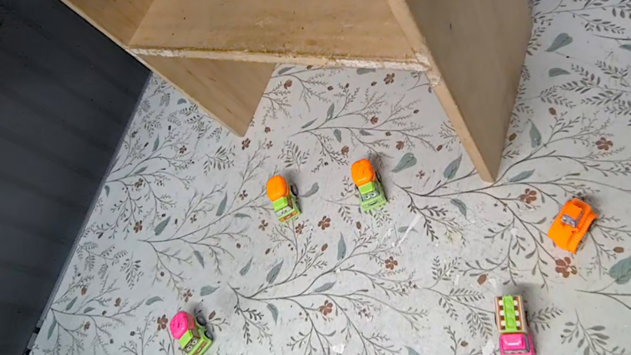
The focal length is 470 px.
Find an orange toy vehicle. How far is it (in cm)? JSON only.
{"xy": [569, 228], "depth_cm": 43.8}
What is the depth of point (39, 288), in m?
0.79
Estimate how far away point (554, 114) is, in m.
0.52
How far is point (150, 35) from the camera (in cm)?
53.0
